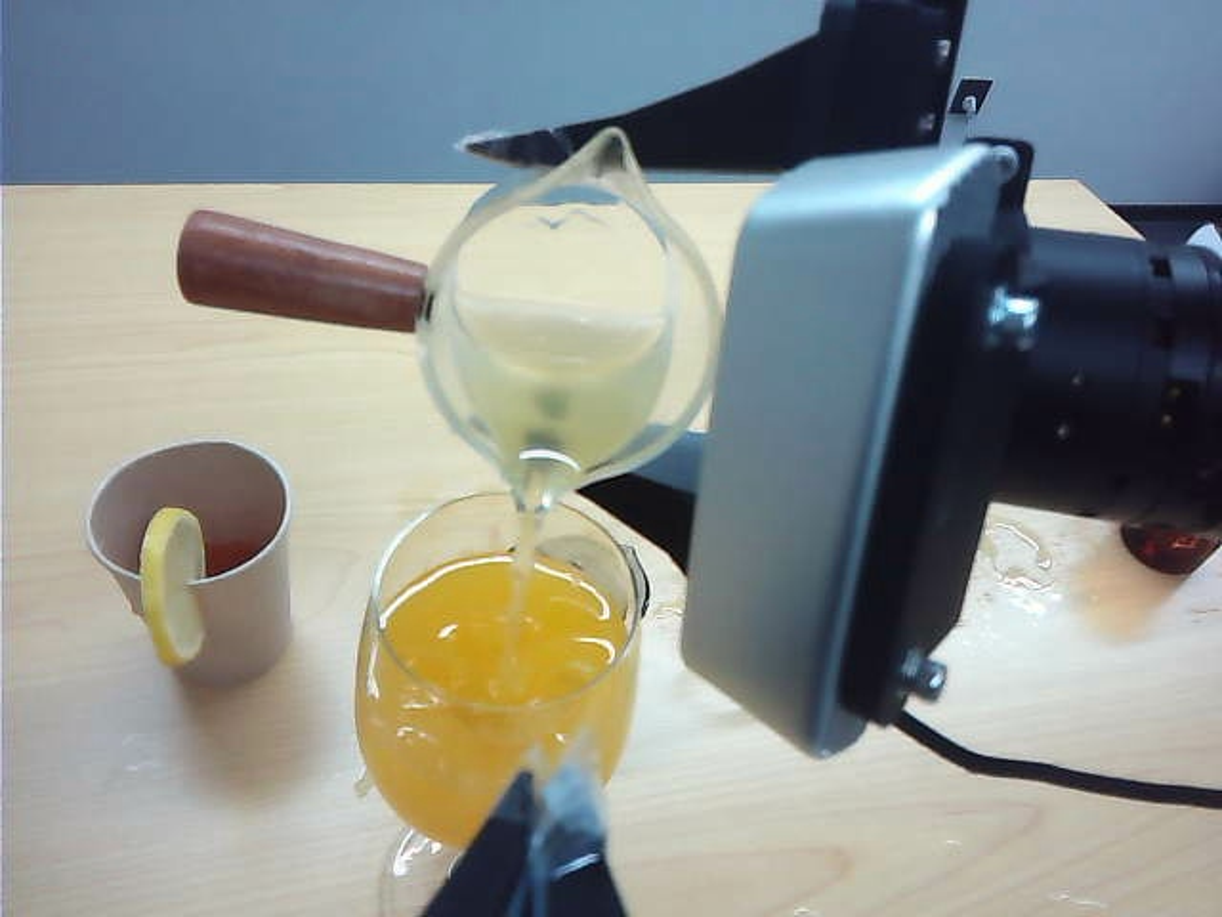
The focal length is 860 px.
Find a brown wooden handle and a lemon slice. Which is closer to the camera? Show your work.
Brown wooden handle: at (296, 274), depth ≈ 16.8 cm
Lemon slice: at (174, 589), depth ≈ 30.6 cm
Compare the depths: 16.8 < 30.6
Answer: brown wooden handle
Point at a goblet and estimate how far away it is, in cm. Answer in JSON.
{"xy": [501, 690], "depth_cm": 21.9}
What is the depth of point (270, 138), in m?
1.64
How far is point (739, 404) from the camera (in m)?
0.10
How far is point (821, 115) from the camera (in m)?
0.15
